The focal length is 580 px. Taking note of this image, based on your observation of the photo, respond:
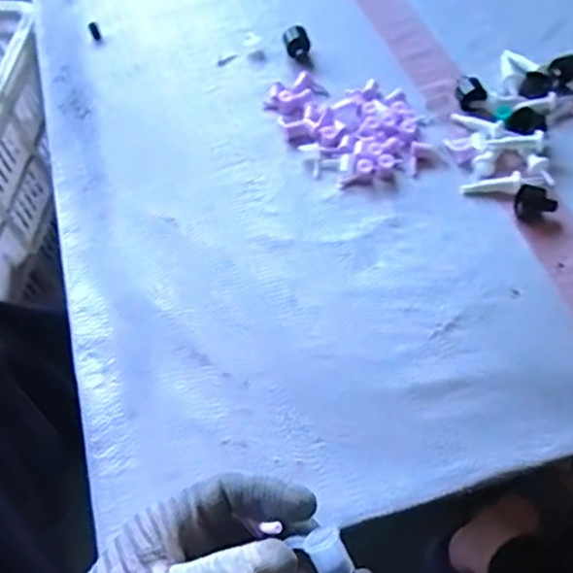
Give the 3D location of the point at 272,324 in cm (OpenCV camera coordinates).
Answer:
(-1.3, 3.4, 52.5)

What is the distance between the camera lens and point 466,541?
31.11 inches

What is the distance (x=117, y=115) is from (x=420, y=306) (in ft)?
1.321

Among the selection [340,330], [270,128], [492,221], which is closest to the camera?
[340,330]

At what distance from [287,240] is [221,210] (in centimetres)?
7.7

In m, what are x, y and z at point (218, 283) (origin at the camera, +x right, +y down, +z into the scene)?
(-0.064, -0.003, 0.549)

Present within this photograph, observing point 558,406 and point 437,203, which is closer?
point 558,406

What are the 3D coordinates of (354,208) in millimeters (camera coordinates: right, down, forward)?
(69, -78, 585)

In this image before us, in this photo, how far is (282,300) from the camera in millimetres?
537

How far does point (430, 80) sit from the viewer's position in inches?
26.34

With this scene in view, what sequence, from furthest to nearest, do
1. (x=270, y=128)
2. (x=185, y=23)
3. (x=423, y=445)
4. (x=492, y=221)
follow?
1. (x=185, y=23)
2. (x=270, y=128)
3. (x=492, y=221)
4. (x=423, y=445)

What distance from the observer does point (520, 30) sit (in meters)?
0.712

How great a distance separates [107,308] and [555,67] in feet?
1.780

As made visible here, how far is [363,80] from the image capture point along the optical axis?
677mm

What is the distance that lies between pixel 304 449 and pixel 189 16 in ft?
1.838

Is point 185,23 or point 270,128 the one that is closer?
point 270,128

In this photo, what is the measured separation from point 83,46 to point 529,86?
1.729ft

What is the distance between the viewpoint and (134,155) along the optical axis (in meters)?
0.632

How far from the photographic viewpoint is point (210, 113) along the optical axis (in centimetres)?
66.1

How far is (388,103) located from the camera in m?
0.641

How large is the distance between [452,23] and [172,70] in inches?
13.57

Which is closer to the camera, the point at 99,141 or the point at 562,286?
the point at 562,286

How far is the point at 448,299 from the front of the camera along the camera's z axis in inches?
20.83
